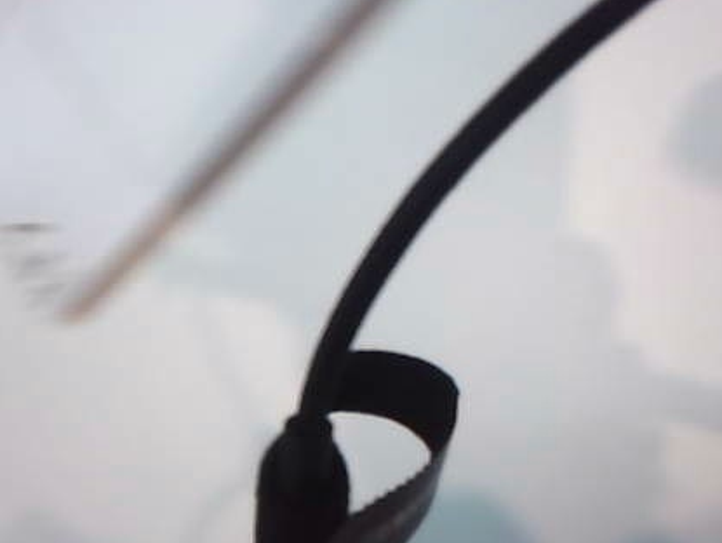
point (40, 178) depth (from camera) (inches): 11
front-most of point (571, 382), point (23, 399): point (571, 382)
distance from point (296, 2) to point (23, 399) (inches): 9
measured distance point (40, 178) to point (75, 314) (inches): 2
viewer distance to point (296, 2) (inches): 8
measured depth of point (75, 314) (inches): 12
d(point (449, 333), point (580, 449)) (inches): 2
